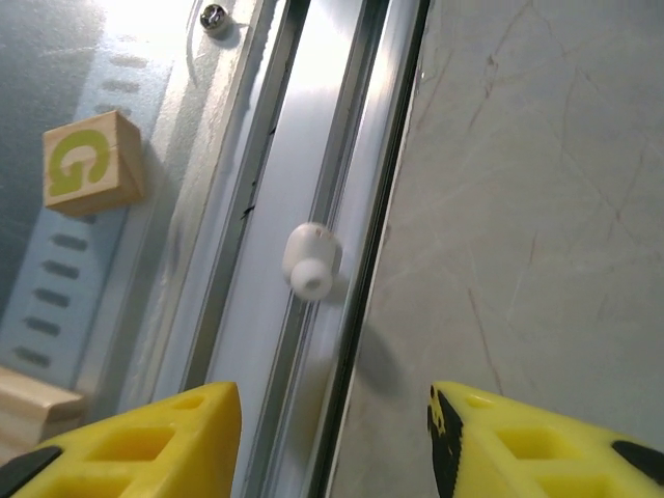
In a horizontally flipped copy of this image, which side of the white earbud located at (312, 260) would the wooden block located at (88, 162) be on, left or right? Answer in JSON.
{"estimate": "right"}
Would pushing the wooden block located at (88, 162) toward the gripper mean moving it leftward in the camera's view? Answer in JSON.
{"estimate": "no"}
